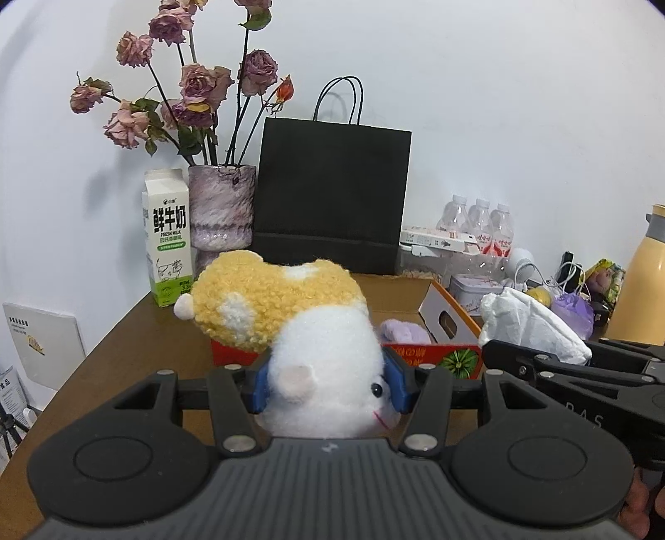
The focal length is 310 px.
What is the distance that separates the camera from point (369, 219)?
52.1cm

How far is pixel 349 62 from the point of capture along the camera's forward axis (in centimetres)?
52.3

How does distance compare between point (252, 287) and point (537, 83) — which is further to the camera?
point (537, 83)

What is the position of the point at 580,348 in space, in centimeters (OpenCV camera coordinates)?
(13.8, 4.0, 12.6)

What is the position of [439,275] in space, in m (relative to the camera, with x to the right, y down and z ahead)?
(0.213, -0.002, 0.580)

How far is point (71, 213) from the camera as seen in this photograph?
0.56 metres

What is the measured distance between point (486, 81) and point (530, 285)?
511 millimetres

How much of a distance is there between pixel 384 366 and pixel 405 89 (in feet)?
2.03

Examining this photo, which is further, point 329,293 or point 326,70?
point 326,70

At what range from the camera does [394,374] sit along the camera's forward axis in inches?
4.48

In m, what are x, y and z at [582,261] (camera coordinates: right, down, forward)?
(0.765, -0.045, 0.714)

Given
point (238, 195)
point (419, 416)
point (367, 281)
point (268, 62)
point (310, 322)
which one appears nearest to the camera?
point (419, 416)

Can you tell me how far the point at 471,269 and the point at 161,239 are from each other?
0.62 metres

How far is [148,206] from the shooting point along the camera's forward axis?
42.5cm

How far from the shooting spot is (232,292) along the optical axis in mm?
148

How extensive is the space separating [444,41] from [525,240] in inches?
20.72

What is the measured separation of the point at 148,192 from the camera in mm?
419

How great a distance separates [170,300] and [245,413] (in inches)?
19.43

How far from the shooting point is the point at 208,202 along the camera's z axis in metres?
0.48

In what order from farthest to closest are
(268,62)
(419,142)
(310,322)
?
(419,142) > (268,62) > (310,322)

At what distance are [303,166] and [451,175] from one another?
0.34 meters

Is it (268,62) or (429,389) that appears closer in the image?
(429,389)

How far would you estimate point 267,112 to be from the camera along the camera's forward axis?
1.793 ft
